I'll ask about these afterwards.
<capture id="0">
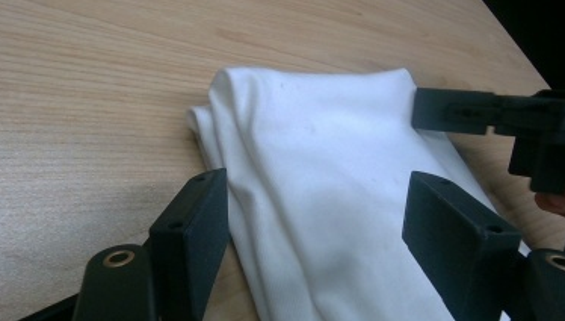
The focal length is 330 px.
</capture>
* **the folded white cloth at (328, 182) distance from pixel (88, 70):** 0.098 metres
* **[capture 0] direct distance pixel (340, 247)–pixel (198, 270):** 0.045 metres
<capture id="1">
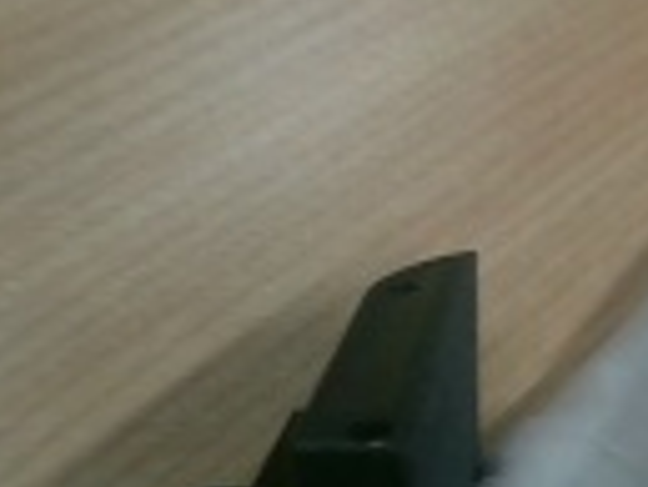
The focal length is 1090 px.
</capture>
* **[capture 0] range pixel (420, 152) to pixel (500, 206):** 0.097 metres
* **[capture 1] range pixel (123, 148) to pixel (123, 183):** 0.004 metres
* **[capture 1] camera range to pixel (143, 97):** 0.122 metres
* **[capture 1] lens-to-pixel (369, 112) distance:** 0.126 metres
